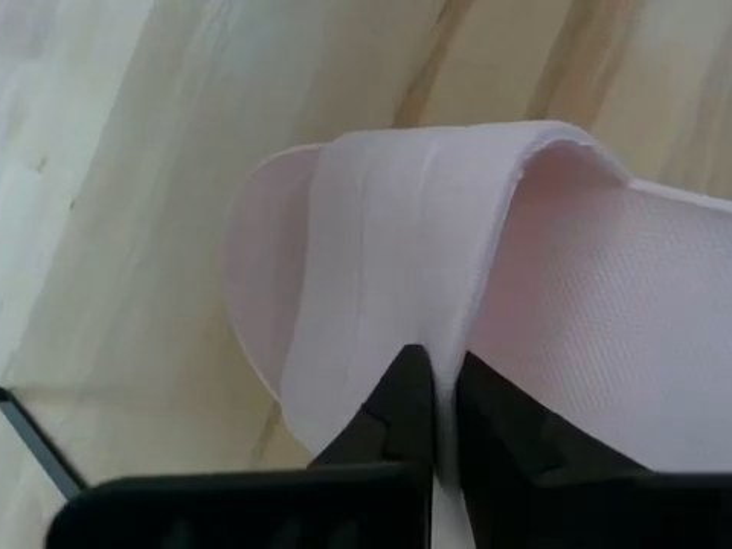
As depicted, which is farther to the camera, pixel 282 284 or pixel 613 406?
pixel 282 284

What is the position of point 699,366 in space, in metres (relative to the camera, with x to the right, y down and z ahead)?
(0.086, 0.024, 0.121)

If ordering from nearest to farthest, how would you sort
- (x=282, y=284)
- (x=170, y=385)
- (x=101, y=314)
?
(x=282, y=284) < (x=170, y=385) < (x=101, y=314)

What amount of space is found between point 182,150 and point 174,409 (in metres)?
0.12

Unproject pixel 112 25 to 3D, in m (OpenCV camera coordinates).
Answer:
(-0.151, -0.149, 0.303)

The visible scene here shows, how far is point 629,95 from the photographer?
5.69 inches

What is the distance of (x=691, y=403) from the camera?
0.12 metres

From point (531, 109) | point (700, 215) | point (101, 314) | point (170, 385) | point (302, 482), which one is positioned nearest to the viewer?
point (302, 482)

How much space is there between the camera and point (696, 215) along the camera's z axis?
125 mm

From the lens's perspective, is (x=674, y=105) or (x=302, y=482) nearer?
(x=302, y=482)

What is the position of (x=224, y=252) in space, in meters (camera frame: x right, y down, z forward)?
(-0.061, -0.010, 0.220)

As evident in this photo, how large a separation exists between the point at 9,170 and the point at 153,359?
0.664ft

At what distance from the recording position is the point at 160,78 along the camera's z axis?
0.27 metres

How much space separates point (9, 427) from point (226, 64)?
0.24 meters

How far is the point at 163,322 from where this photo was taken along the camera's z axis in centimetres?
23.6

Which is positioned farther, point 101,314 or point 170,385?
point 101,314

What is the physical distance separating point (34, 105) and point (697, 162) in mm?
380

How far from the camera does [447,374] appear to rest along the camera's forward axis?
0.09 metres

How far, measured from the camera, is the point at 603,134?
14.7 centimetres

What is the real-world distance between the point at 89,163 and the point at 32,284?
0.08m

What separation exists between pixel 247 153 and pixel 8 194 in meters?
0.21

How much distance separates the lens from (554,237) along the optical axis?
5.58 inches

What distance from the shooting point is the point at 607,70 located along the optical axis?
0.15 meters
